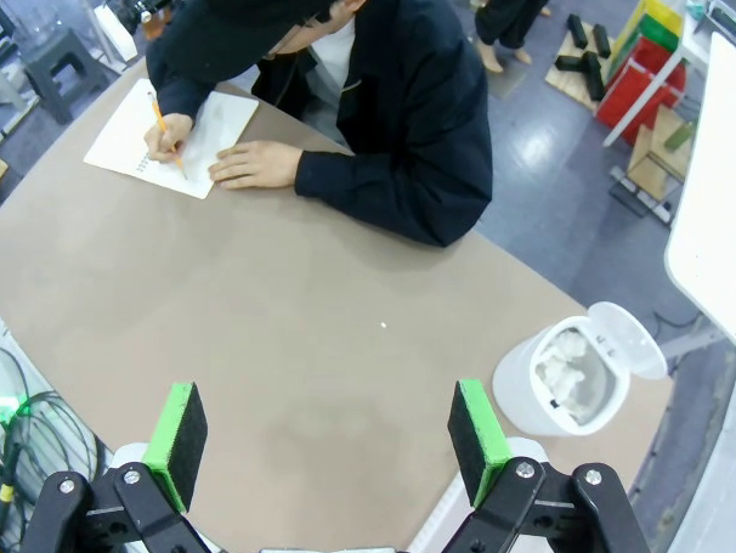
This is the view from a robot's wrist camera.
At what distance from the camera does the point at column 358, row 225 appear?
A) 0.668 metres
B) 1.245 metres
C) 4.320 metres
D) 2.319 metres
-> A)
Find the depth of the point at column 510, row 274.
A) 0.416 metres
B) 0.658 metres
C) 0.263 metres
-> B)
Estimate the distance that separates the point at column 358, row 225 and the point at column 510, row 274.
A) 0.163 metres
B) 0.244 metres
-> B)
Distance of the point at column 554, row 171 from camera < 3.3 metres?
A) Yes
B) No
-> A)
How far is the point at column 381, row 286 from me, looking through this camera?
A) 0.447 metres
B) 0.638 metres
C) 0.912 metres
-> B)
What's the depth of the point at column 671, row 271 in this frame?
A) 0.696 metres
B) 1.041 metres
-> A)
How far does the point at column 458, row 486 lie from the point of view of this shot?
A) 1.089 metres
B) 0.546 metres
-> B)
